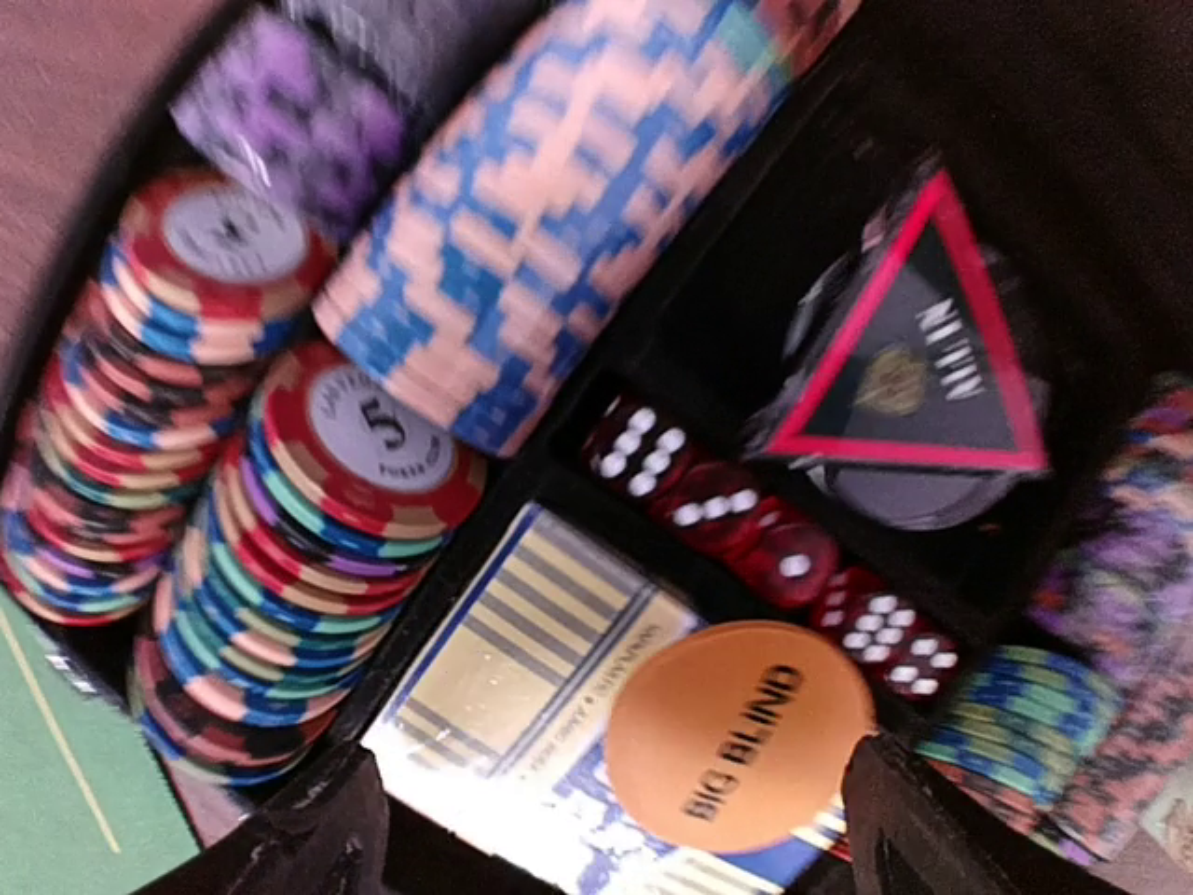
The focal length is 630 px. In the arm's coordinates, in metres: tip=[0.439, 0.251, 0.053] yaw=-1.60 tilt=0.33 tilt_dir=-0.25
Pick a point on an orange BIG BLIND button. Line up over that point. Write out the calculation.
Orange BIG BLIND button: at (739, 726)
Spot straight below the gripper: (610, 750)
Error right in the image ~ 0.022 m
Error up in the image ~ 0.005 m
Image right, in the arm's axes = (cos(yaw), sin(yaw)) = (cos(-1.60), sin(-1.60)) = (-0.029, -1.000)
Image up, in the arm's axes = (-sin(yaw), cos(yaw)) = (1.000, -0.029)
Move = error right * image right + error up * image up = 0.022 * (-0.029, -1.000) + 0.005 * (1.000, -0.029) = (0.004, -0.022) m
New position = tip + move = (0.439, 0.251) + (0.004, -0.022) = (0.443, 0.229) m
Distance to move = sqrt(0.004**2 + (-0.022)**2) = 0.022 m
Lined up already (within 0.02 m)? 0.022 >= 0.02, so no
